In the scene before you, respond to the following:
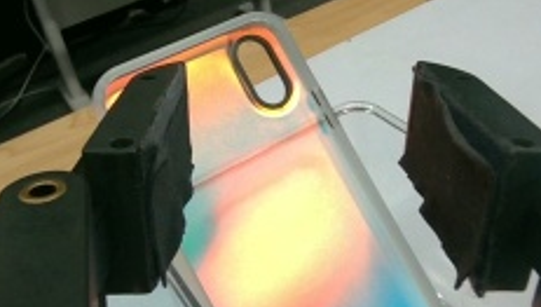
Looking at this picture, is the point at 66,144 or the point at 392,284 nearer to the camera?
the point at 392,284

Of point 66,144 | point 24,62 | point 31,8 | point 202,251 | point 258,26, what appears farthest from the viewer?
point 24,62

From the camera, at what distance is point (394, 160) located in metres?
0.276

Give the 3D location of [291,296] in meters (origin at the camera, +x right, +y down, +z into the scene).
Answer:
(0.007, 0.046, 0.166)

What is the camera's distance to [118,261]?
84mm

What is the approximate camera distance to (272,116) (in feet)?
0.590

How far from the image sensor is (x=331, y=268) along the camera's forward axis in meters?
0.172

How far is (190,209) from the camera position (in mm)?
164

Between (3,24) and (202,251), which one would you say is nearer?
(202,251)

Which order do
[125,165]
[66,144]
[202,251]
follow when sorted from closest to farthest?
[125,165] < [202,251] < [66,144]

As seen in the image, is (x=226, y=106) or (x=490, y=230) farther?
(x=226, y=106)

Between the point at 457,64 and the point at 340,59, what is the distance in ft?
0.261

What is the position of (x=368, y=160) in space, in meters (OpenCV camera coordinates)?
(0.054, 0.004, 0.278)

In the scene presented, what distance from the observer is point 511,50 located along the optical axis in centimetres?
34.8

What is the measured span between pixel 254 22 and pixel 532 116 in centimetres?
19.5

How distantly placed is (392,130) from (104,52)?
5.329ft

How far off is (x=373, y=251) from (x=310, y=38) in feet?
0.926

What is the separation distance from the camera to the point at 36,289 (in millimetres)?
58

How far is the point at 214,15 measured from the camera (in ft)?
6.237

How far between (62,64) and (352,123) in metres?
1.328

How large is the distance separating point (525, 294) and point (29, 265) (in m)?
0.200

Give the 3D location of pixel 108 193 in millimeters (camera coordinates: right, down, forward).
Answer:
(-25, 6, 79)

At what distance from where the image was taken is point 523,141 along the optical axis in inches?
3.11
